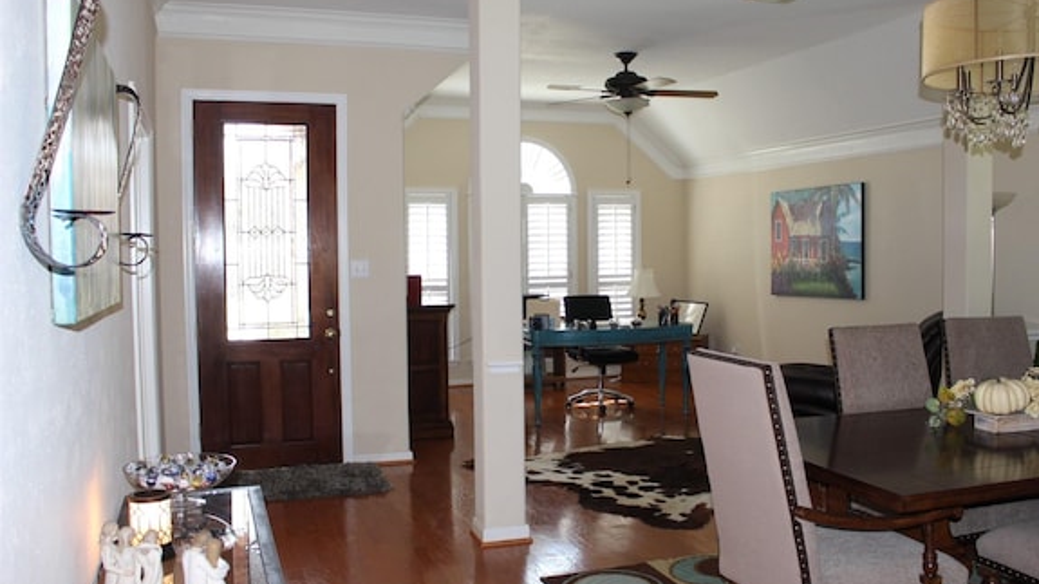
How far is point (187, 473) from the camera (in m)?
2.57
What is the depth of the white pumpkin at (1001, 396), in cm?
354.9
